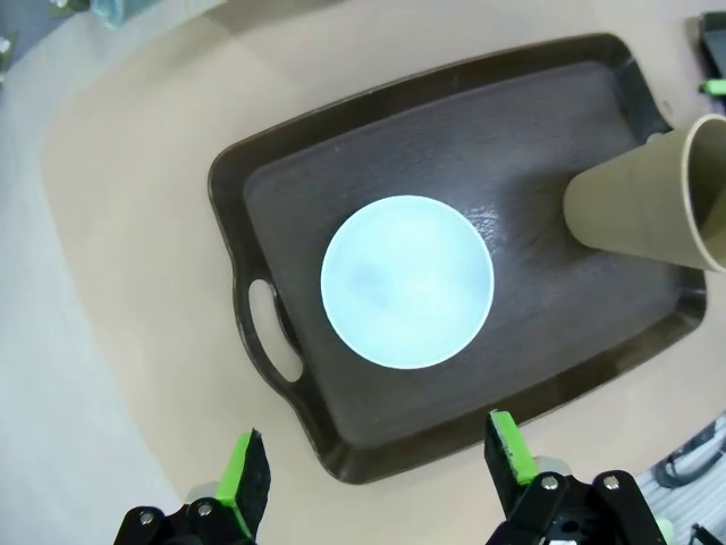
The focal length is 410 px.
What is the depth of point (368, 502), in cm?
35.5
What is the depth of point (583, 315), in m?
0.341
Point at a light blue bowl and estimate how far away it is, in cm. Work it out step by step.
Location: (406, 282)
Edges: (320, 282), (494, 282)
Apparent size = 494 - 320 = 174 px
True size ≈ 12.9 cm
Depth = focal length × true size / apparent size = 410 × 12.9 / 174 = 30.4 cm
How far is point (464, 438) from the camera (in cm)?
34.2
